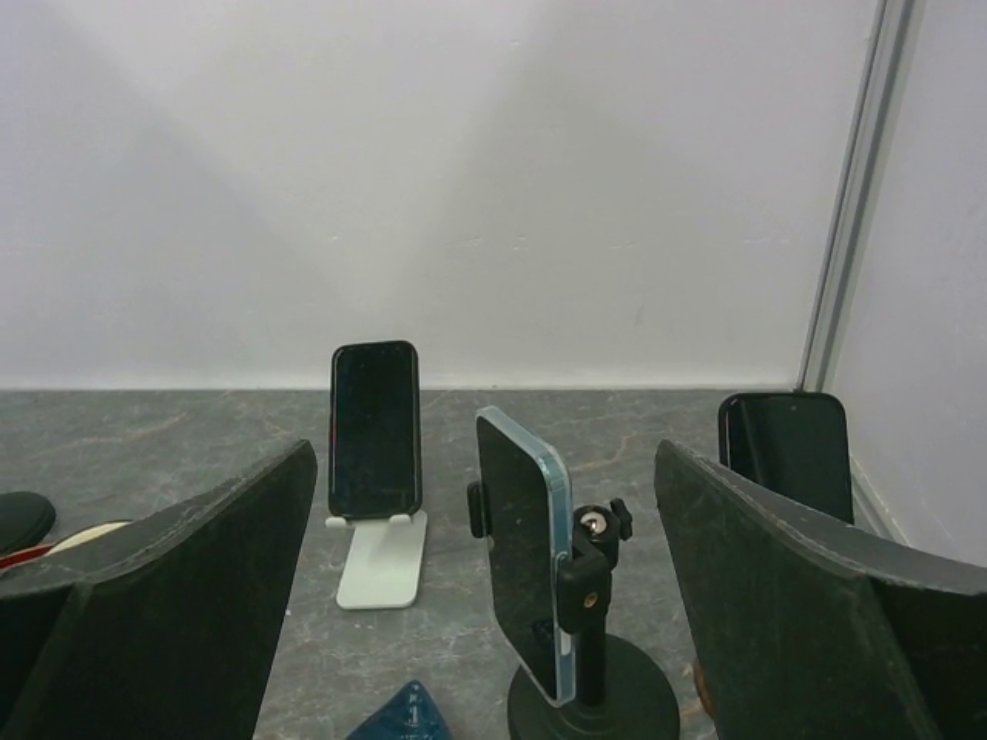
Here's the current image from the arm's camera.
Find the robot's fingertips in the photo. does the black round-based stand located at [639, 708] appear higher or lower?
In the photo, the black round-based stand located at [639, 708] appears lower than the robot's fingertips.

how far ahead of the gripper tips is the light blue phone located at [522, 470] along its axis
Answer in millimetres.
About 62 millimetres.

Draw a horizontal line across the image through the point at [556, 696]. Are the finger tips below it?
No.

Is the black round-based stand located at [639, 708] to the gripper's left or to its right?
I'd say right.

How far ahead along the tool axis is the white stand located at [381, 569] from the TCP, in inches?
Around 4.9 inches to go.

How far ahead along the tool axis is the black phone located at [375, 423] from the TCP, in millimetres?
I'd say 213 millimetres.

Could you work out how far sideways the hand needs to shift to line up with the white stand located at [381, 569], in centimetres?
9.1 centimetres left.

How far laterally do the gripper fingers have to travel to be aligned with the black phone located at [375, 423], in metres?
0.092 metres left to line up with the black phone located at [375, 423].

